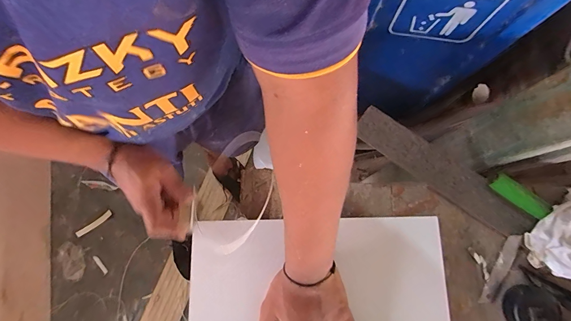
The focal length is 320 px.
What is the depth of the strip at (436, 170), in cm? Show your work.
Edges: (361, 117), (527, 231)
True size ≈ 28.9 cm
Apparent size = √((527 - 361)² + (231 - 117)²) = 201 px
Depth = focal length · true size / apparent size = 320 · 28.9 / 201 = 46.0 cm
